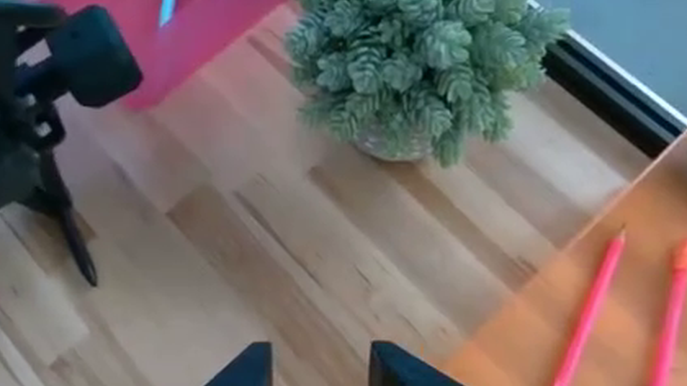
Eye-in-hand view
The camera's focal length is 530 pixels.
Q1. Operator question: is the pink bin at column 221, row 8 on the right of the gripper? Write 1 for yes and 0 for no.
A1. 0

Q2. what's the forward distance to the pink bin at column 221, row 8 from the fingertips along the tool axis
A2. About 32.3 centimetres.

